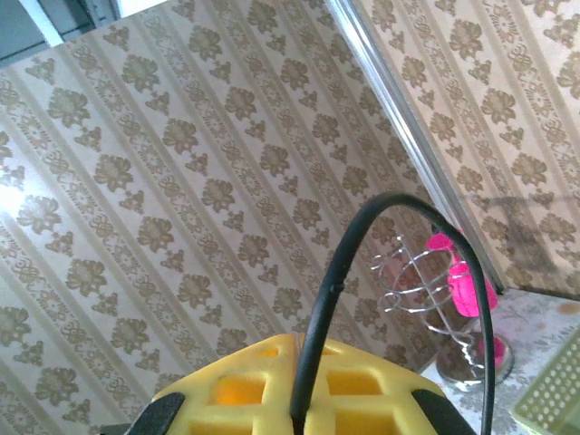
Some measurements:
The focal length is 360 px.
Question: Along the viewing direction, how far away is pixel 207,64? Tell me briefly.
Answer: 70.3 centimeters or so.

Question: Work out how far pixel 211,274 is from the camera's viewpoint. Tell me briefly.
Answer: 70.7 centimeters or so.

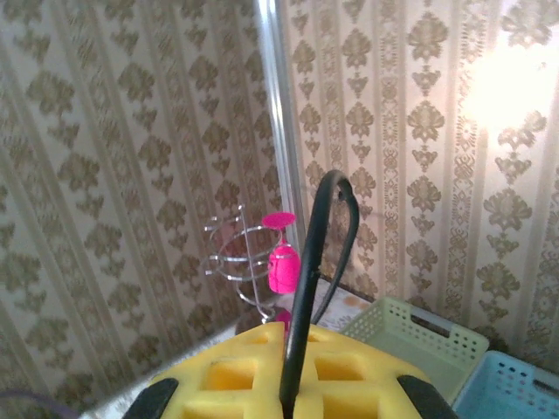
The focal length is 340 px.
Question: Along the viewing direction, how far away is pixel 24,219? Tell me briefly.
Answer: 56.1 centimeters or so.

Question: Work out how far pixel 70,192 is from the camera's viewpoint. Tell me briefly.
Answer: 59.7 centimeters or so.

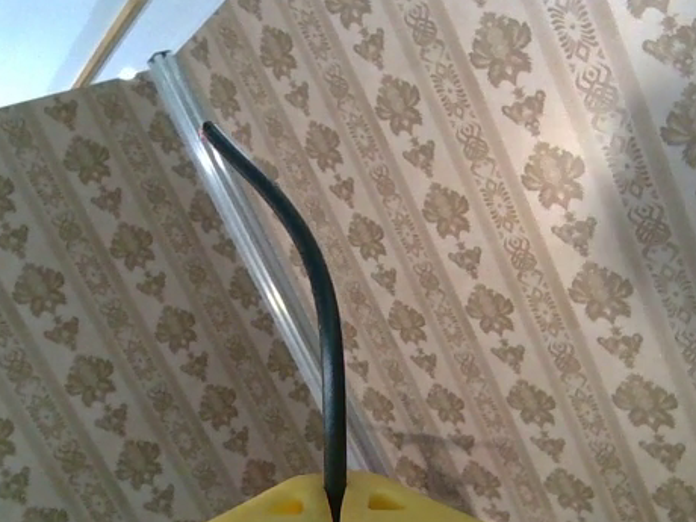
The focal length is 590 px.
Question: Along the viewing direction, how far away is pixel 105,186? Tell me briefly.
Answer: 82.9 centimeters or so.

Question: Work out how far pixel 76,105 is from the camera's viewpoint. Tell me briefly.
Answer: 82.0 centimeters or so.

